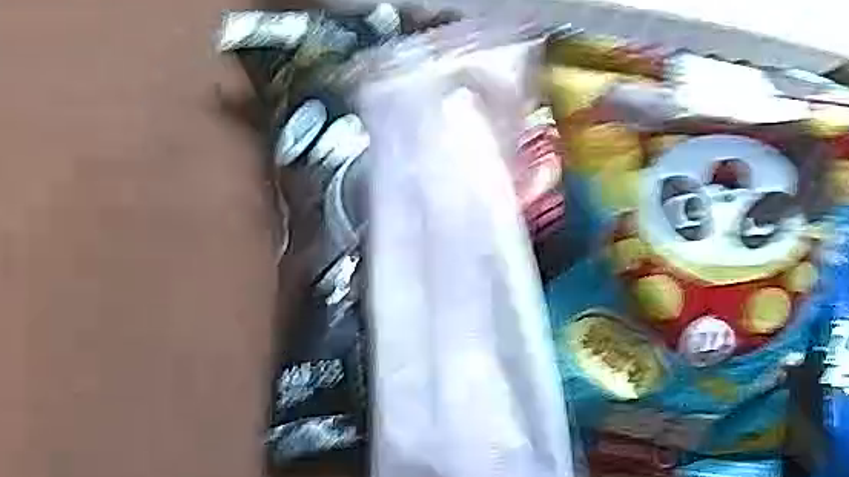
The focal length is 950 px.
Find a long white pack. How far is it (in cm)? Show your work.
Position in the image: (459, 333)
Edge pixels: (363, 313), (545, 301)
Apparent size = sqrt((545 - 363)^2 + (313 - 301)^2) = 182 px
Physical size: about 4.3 cm
Distance = focal length * physical size / apparent size = 950 * 4.3 / 182 = 22.4 cm
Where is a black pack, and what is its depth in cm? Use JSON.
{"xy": [315, 302], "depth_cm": 23.0}
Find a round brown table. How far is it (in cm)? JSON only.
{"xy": [0, 318], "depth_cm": 22.3}
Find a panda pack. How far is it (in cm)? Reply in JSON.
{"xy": [690, 255], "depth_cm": 24.0}
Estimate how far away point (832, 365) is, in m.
0.234
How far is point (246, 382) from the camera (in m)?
0.230
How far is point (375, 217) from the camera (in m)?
0.232
